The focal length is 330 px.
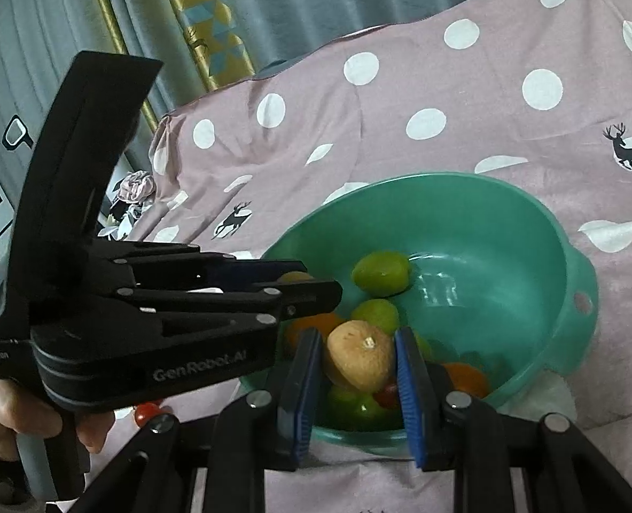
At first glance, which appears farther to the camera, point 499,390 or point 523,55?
point 523,55

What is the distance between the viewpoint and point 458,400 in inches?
2.82

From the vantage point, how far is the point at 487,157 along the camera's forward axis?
0.36 meters

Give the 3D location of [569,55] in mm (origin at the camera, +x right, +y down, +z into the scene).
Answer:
(360, -304, 303)

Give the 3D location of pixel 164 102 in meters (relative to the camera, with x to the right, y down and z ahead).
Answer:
(-0.574, -0.552, 1.016)

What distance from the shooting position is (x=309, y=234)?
0.868 ft

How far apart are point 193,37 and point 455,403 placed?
1.21m

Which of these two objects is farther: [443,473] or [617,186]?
[617,186]

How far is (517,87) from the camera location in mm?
384

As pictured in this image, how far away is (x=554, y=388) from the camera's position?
5.63 inches

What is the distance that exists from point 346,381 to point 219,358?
4.4cm

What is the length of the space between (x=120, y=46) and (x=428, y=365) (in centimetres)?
145.4

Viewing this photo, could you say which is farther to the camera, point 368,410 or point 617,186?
point 617,186

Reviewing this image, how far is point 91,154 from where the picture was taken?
0.07m

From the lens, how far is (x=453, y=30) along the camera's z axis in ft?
1.45

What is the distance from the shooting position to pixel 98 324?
0.08 metres

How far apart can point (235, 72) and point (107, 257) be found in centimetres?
108.7

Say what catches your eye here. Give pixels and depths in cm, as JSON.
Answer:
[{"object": "tan round fruit", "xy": [360, 354], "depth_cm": 10.6}, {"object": "polka-dot cloth", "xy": [626, 237], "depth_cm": 17.7}]
